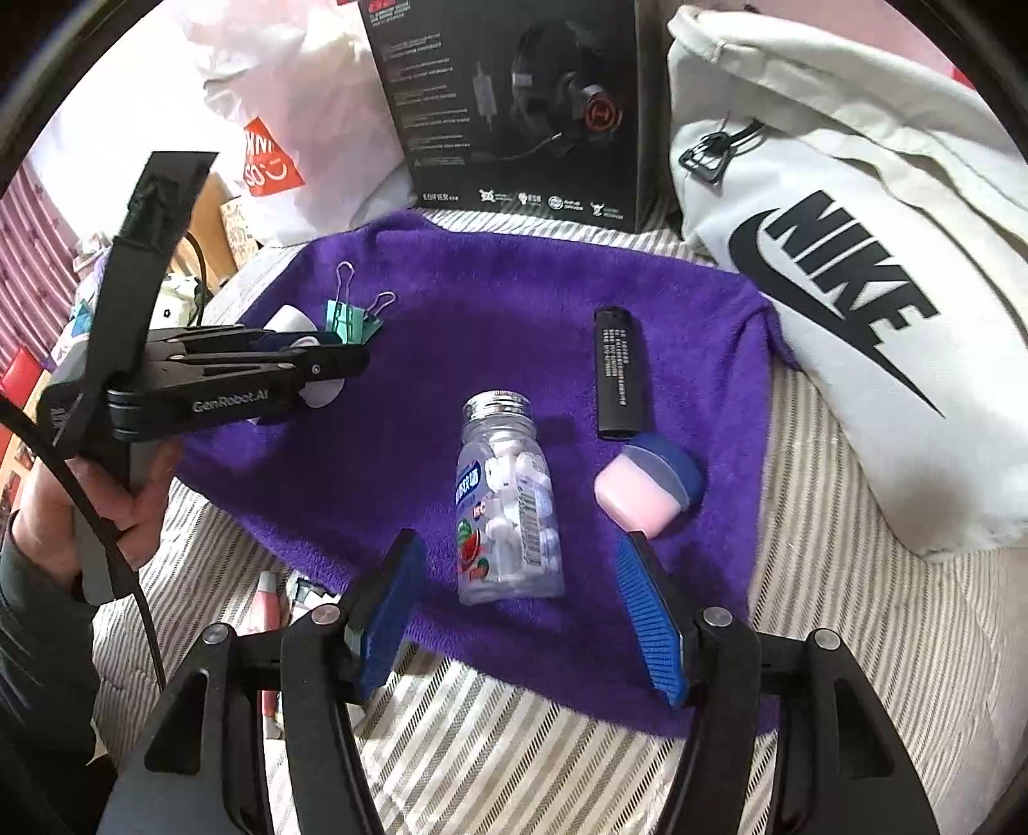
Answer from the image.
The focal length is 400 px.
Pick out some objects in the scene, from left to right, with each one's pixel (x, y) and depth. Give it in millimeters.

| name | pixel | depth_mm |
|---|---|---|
| pink marker pen | [263, 613] | 148 |
| white round object | [498, 528] | 125 |
| clear plastic gum bottle | [508, 546] | 122 |
| pink and blue eraser | [652, 480] | 144 |

